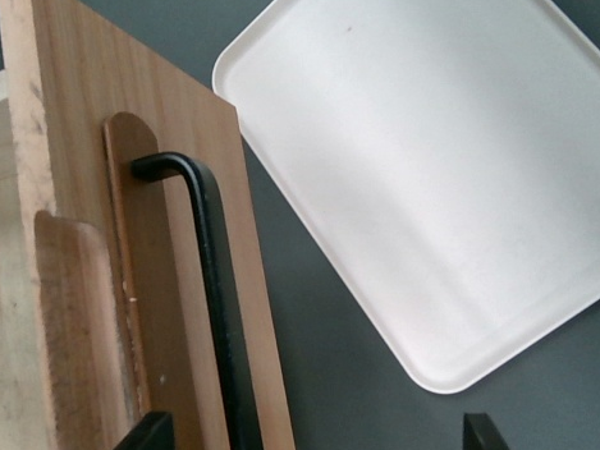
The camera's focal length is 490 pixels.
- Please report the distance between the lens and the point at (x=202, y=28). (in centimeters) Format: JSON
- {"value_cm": 52}
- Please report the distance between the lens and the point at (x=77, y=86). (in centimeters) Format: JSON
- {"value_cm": 19}
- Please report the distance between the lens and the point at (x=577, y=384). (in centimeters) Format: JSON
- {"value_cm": 36}
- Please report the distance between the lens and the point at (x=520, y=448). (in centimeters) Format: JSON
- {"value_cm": 37}
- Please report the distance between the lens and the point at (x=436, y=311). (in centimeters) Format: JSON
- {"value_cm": 40}
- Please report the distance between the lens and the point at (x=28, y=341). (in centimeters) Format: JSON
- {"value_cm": 29}
